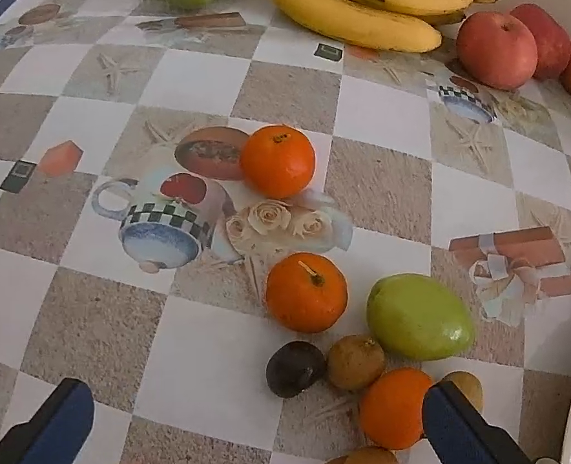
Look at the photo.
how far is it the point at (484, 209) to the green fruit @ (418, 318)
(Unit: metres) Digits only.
0.11
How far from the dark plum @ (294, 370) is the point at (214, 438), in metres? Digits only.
0.05
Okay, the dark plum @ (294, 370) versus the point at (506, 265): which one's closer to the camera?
dark plum @ (294, 370)
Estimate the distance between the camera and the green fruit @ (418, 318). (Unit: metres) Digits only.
0.16
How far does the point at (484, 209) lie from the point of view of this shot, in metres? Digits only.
0.24
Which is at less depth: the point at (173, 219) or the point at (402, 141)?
point at (173, 219)
